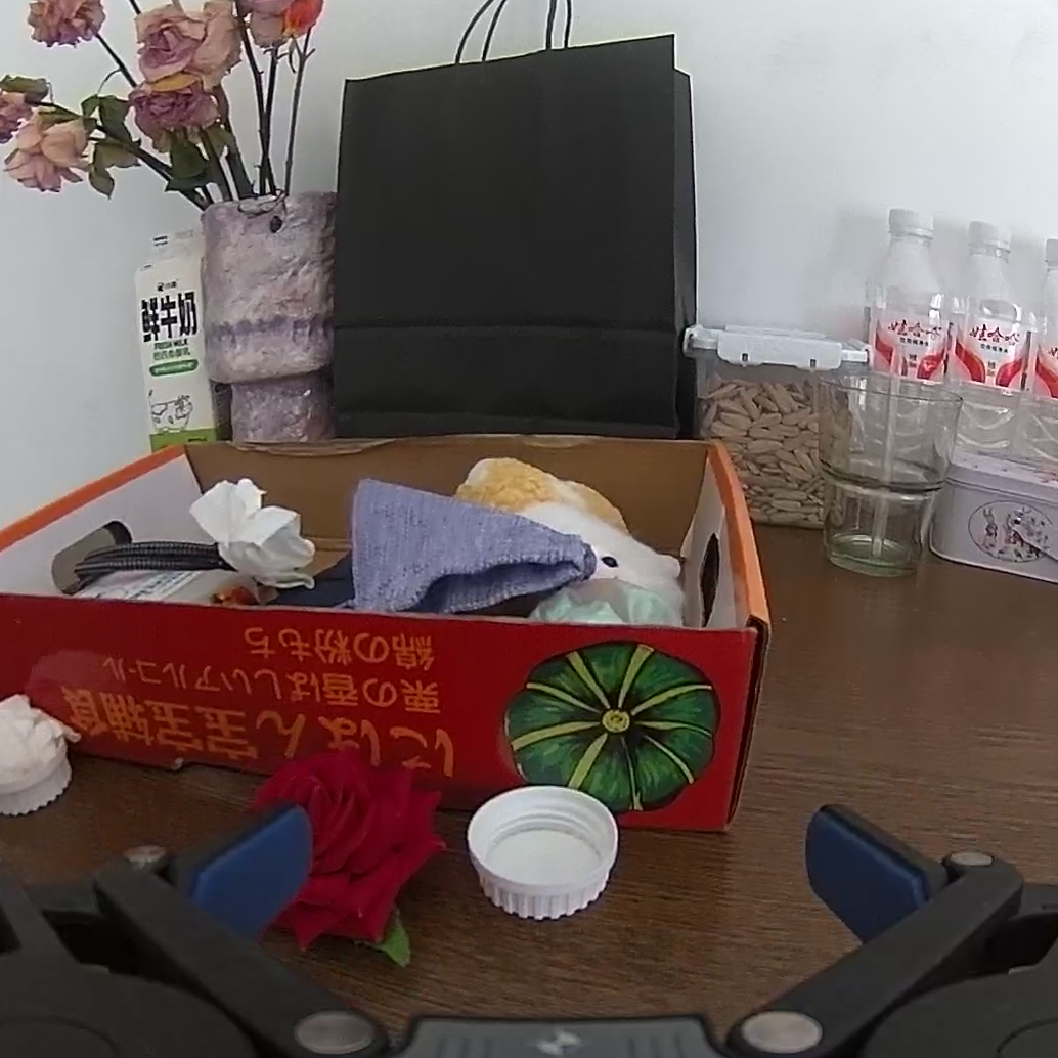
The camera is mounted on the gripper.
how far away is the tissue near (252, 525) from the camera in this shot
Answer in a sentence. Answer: The tissue near (252, 525) appears at a camera distance of 28.2 centimetres.
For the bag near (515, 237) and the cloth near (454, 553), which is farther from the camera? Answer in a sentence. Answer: Comparing the cloth near (454, 553) and the bag near (515, 237), the more distant object is the bag.
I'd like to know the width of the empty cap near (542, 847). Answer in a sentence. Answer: For the empty cap near (542, 847), the width is 4.0 centimetres.
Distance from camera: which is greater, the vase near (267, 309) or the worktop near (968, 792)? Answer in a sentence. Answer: As for the vase near (267, 309) and the worktop near (968, 792), the farther away is the vase.
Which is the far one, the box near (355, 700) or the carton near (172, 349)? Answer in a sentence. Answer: In this photo, of the box near (355, 700) and the carton near (172, 349), the more distant one is the carton.
